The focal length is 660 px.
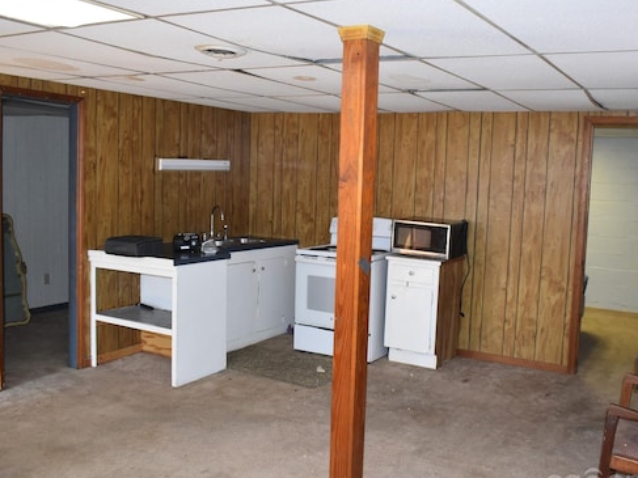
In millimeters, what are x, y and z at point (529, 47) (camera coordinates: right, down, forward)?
(925, -839, 2870)

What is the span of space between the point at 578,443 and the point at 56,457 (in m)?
2.98

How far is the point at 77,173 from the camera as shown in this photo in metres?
5.07

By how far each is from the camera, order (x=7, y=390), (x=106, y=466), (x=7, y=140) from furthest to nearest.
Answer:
(x=7, y=140), (x=7, y=390), (x=106, y=466)

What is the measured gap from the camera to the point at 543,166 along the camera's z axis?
17.7 ft

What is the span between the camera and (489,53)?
3.02 meters

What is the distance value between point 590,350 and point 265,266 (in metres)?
3.10

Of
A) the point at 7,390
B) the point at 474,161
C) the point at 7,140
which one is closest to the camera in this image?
the point at 7,390

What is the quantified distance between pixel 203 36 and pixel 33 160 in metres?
4.68

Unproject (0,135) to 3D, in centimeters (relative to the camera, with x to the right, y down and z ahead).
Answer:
(-212, -69, 457)

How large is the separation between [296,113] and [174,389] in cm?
304

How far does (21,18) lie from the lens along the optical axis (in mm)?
2804

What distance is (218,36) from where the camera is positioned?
2.95 meters

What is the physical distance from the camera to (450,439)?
3962 mm

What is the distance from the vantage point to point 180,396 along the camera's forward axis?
15.2 ft

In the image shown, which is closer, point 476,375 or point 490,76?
point 490,76

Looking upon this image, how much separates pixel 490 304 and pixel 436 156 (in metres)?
1.38

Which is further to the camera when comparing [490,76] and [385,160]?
[385,160]

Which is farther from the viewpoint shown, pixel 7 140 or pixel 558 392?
pixel 7 140

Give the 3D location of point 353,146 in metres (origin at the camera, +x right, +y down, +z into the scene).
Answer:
(0.14, -0.37, 2.64)

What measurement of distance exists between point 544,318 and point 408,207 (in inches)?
61.3

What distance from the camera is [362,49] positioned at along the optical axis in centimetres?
259

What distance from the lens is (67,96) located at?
194 inches
